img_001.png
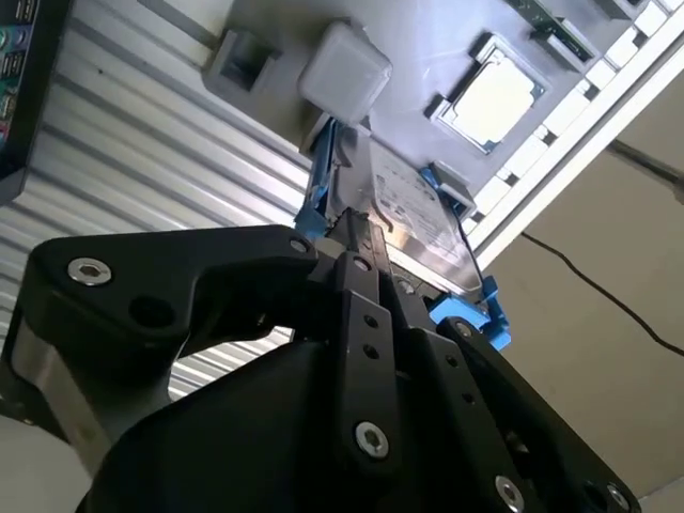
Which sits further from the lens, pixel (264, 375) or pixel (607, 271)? pixel (607, 271)
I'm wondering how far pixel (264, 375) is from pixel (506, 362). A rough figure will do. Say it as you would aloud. seven centimetres
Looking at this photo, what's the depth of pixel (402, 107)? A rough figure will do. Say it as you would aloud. thirty-one centimetres
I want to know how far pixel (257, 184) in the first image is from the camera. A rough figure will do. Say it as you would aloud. thirty-six centimetres
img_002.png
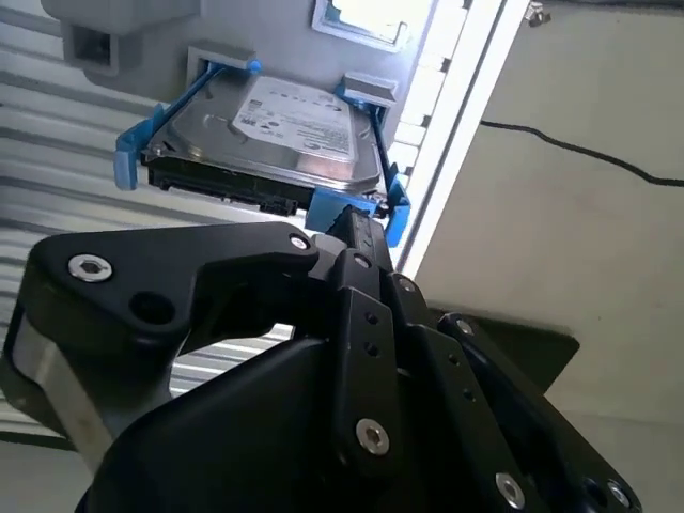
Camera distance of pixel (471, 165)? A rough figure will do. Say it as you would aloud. one hundred twenty-eight centimetres
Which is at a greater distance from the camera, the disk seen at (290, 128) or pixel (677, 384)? pixel (677, 384)
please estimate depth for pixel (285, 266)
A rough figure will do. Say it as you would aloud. eleven centimetres
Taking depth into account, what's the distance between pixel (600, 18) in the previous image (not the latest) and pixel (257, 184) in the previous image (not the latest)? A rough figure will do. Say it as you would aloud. twenty-eight centimetres
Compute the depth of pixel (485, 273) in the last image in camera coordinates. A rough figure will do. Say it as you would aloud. one hundred fifty centimetres
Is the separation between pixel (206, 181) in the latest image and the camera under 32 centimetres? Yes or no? yes
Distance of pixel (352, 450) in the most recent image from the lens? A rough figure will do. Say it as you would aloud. six centimetres
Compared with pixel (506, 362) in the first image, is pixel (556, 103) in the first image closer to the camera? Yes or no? no
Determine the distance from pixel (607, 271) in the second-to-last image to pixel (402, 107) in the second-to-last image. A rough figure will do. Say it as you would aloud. one hundred fifty-three centimetres
